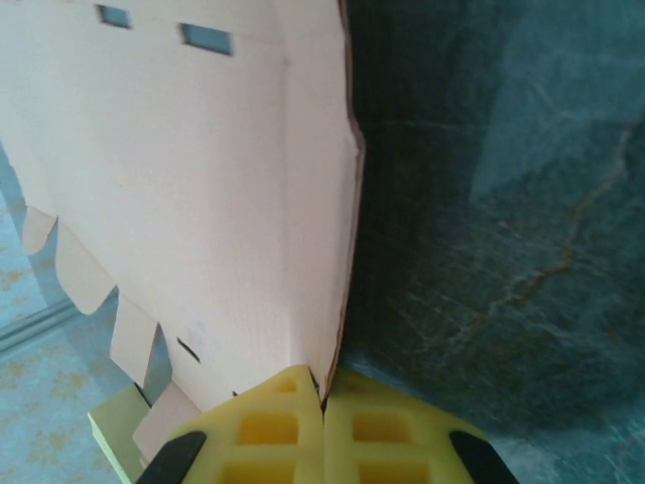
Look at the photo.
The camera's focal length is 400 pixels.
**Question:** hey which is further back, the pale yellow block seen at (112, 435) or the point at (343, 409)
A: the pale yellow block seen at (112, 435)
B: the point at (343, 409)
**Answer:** A

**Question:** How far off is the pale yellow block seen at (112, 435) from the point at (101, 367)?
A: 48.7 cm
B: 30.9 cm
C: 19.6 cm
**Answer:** C

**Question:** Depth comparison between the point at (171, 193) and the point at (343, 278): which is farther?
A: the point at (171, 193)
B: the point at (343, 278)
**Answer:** A

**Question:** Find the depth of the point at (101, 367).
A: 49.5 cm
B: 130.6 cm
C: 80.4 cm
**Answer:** A

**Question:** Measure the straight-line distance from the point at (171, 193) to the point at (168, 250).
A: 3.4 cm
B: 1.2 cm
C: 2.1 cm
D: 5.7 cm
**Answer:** A

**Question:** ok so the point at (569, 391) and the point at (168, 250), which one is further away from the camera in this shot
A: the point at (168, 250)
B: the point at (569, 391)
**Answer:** A

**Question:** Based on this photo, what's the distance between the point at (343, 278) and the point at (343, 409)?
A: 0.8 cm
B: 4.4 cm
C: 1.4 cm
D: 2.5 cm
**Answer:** D

